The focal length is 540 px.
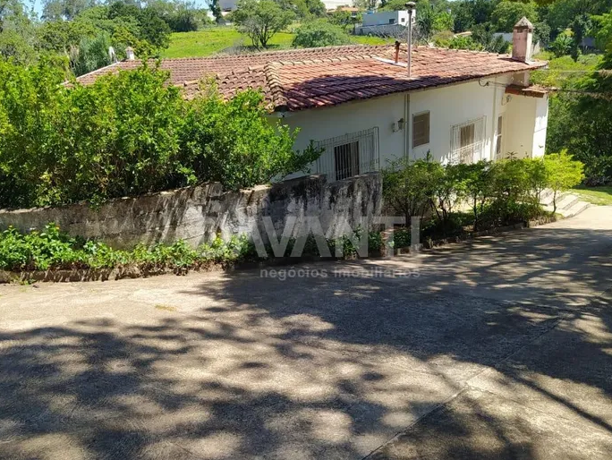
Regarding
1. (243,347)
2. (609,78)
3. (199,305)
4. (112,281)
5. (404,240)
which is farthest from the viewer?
(609,78)

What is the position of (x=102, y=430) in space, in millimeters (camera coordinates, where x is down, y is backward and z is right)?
(1143, -3061, -1157)

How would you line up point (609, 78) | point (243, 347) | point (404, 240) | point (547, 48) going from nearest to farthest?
1. point (243, 347)
2. point (404, 240)
3. point (609, 78)
4. point (547, 48)

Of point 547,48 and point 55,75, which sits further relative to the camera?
point 547,48

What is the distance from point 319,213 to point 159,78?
3096mm

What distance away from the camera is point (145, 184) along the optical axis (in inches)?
286

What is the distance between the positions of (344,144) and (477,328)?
693 cm

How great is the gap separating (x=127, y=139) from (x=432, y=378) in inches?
187

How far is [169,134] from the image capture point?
6993 mm

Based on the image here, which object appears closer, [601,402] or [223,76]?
[601,402]

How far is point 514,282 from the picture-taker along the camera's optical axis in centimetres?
709

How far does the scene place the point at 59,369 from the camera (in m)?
3.90

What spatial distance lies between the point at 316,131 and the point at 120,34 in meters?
4.02

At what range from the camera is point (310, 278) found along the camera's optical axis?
285 inches

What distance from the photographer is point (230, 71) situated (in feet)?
42.4

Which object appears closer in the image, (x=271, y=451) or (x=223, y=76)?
(x=271, y=451)

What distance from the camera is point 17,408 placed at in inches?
130

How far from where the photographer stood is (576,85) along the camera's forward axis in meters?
26.1

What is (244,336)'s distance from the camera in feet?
15.6

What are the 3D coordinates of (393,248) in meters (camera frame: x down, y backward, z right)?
(0.33, -9.58, 1.54)

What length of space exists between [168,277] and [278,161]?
2351 mm

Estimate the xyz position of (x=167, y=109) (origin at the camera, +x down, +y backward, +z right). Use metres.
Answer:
(-1.55, -7.11, -1.79)

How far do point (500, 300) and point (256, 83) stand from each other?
682 centimetres
